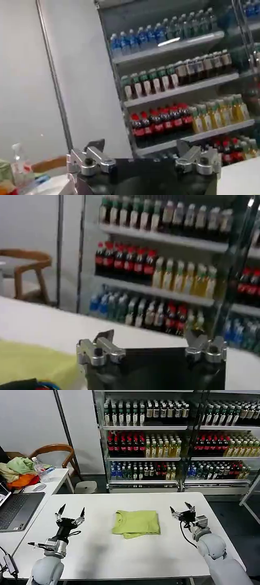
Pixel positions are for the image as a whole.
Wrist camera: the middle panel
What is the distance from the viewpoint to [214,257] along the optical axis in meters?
1.36

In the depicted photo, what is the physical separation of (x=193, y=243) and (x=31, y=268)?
119.9 cm

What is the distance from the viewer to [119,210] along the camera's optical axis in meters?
1.18

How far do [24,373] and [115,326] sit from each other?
0.24 m

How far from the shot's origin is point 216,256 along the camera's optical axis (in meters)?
1.31

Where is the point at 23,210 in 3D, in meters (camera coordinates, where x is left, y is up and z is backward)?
(1.138, 0.878, -1.999)

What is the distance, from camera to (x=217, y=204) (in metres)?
1.25

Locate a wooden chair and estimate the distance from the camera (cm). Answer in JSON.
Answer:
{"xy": [39, 264], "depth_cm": 148.1}

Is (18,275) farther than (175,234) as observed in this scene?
Yes

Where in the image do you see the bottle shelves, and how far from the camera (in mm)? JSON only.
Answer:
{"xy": [197, 279], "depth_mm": 1141}

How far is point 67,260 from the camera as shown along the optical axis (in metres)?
2.00

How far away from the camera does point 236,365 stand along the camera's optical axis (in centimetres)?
39.4

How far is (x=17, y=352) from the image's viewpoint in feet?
1.18

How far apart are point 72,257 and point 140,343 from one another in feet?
5.72

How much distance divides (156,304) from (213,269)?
490 millimetres

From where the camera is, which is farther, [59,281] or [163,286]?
[59,281]

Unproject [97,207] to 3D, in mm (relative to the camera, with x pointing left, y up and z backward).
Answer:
(240, 639, -1354)

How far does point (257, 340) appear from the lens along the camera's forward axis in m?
1.13

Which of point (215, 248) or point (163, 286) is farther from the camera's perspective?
point (163, 286)
